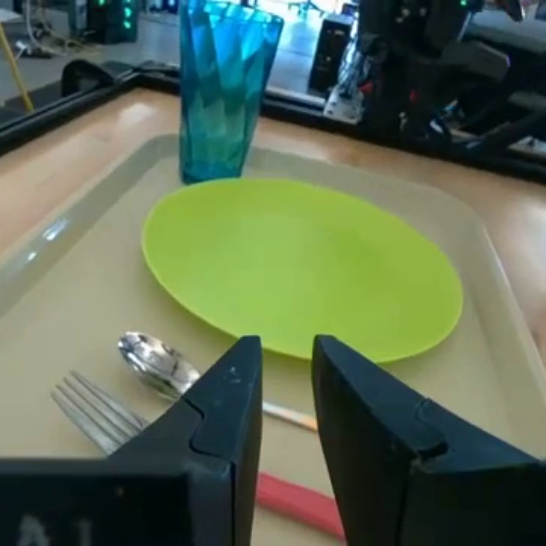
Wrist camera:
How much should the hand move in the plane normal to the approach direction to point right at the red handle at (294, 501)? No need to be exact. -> Right 1 cm / down 11 cm
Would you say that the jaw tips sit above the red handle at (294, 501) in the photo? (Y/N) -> Y
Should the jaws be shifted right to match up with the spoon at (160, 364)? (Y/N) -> N
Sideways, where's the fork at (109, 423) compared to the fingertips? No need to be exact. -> Left 8 cm
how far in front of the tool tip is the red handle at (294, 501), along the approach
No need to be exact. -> 7 cm
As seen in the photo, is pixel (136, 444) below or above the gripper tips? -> Below
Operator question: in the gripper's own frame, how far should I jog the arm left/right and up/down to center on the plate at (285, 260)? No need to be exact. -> Right 2 cm / down 6 cm
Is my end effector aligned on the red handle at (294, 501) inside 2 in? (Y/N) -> N
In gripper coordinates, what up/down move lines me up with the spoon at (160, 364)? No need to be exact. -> Down 8 cm
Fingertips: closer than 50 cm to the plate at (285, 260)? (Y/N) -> Y
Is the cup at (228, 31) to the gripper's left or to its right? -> Left
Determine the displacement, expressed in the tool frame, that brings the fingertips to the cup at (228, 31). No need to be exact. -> Left 2 cm / up 11 cm / forward 35 cm
